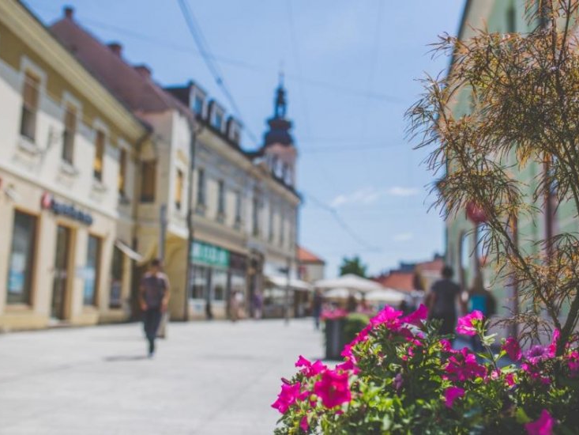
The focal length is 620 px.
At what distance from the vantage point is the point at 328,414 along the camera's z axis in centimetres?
188

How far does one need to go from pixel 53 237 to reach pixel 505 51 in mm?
15691

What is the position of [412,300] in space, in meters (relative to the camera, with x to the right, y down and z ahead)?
(4.45, 3.01, 22.65)

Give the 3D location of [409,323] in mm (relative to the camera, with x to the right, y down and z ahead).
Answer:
(439, 389, 2295)

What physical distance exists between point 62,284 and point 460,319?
16678 mm

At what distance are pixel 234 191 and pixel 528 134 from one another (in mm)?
31268

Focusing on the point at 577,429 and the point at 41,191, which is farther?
the point at 41,191

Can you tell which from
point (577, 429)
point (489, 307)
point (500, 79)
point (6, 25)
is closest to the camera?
point (577, 429)

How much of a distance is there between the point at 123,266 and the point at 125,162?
3747mm

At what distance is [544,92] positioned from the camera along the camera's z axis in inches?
88.4

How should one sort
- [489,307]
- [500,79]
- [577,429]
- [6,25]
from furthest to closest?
1. [6,25]
2. [489,307]
3. [500,79]
4. [577,429]

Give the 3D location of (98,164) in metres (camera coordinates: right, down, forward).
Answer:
(-6.11, -1.70, 19.86)

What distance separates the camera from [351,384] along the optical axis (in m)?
1.86

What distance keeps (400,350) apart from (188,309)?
971 inches

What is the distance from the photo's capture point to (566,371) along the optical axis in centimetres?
212

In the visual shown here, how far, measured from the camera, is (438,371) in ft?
6.84

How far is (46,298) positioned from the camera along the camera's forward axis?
52.1ft

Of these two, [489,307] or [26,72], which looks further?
[26,72]

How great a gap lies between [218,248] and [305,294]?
21460mm

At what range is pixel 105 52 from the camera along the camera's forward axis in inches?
1010

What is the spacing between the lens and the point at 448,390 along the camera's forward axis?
187cm

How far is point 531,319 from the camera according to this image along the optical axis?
2488 millimetres
